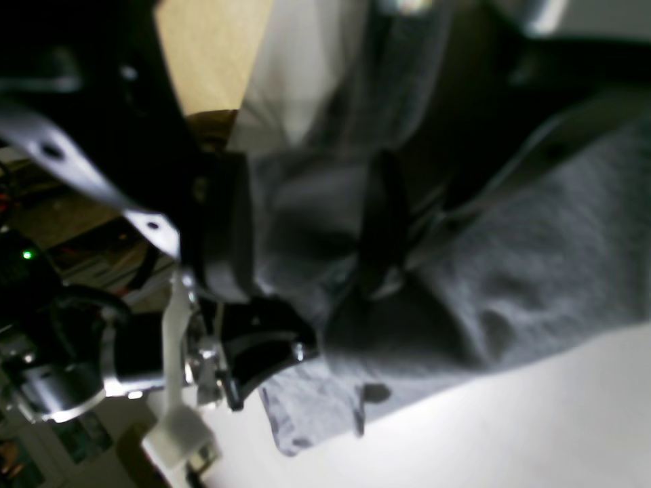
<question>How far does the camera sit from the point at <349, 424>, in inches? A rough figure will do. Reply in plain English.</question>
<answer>The depth of the point at <349, 424> is 13 in.</answer>
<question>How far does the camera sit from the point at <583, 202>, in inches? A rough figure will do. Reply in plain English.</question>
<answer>The depth of the point at <583, 202> is 6 in.</answer>
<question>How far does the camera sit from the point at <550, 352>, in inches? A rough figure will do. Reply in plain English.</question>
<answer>The depth of the point at <550, 352> is 7 in.</answer>
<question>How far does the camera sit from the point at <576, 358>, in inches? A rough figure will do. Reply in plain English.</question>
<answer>The depth of the point at <576, 358> is 7 in.</answer>
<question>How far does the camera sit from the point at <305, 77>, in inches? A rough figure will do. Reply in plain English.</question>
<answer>The depth of the point at <305, 77> is 8 in.</answer>
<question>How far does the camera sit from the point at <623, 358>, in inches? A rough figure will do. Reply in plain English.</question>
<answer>The depth of the point at <623, 358> is 6 in.</answer>
